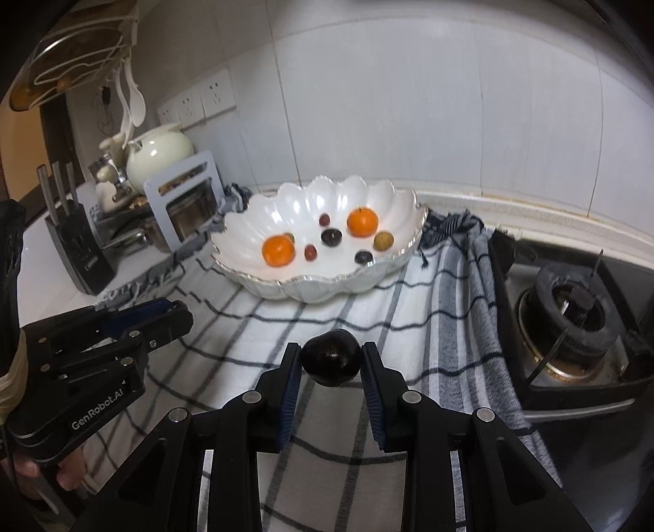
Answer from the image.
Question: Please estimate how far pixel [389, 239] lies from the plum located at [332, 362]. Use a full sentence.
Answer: Measured point to point, pixel [389, 239] and the plum located at [332, 362] are 243 mm apart.

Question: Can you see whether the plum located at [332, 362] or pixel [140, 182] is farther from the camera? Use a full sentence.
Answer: Between the plum located at [332, 362] and pixel [140, 182], the greater distance from the camera belongs to pixel [140, 182].

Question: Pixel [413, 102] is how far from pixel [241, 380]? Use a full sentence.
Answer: The direct distance between pixel [241, 380] and pixel [413, 102] works out to 441 mm.

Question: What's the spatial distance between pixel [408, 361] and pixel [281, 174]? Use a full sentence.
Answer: Measured in 3D, the distance from pixel [408, 361] to pixel [281, 174] is 423 mm.

